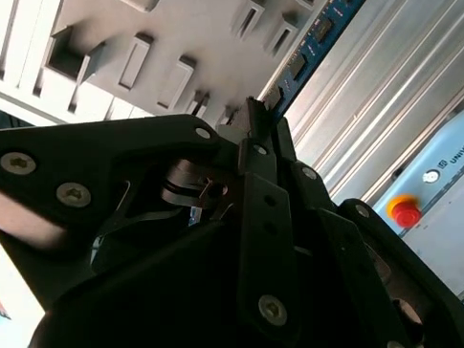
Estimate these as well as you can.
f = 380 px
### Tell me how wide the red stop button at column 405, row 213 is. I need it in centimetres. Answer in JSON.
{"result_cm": 3}

